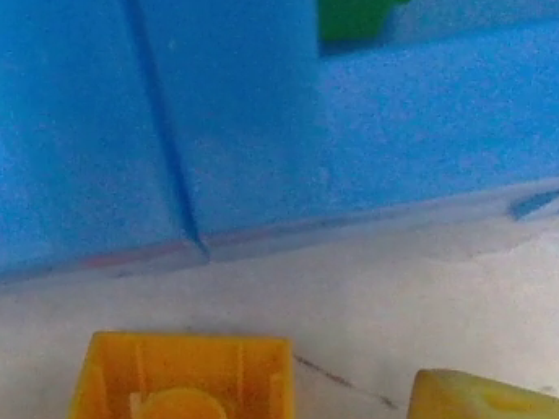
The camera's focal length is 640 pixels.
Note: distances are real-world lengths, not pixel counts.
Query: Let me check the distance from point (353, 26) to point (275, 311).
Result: Roughly 5.0 cm in a straight line.
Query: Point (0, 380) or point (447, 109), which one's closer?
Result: Going with point (447, 109).
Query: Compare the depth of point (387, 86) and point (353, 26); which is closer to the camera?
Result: Point (387, 86), it seems.
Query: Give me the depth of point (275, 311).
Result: 11.2 cm.
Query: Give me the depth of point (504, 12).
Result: Roughly 11.8 cm from the viewpoint.
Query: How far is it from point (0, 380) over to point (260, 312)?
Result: roughly 4.7 cm
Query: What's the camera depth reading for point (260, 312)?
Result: Somewhere near 11.1 cm.
